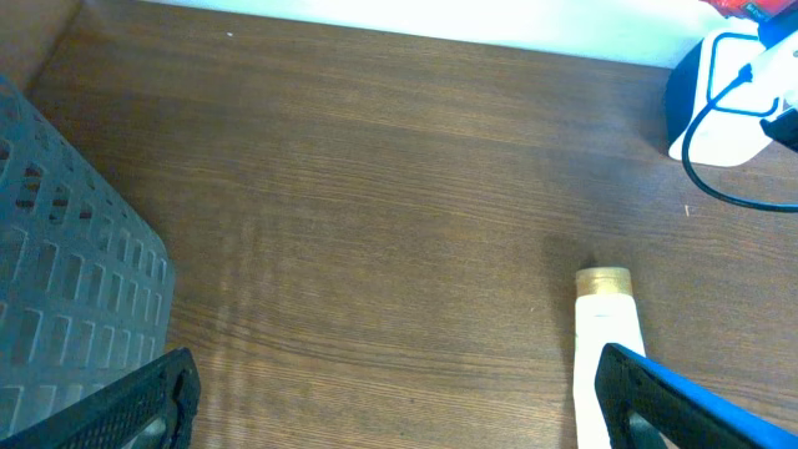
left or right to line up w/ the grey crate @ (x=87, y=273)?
For the grey crate @ (x=87, y=273), it's left.
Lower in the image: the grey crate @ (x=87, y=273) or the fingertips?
The fingertips are lower in the image.
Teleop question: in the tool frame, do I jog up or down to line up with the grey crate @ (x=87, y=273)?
It's down in the gripper's frame.
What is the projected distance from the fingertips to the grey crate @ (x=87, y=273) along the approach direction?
That'd be 0.152 m.
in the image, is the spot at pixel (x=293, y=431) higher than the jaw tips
No.
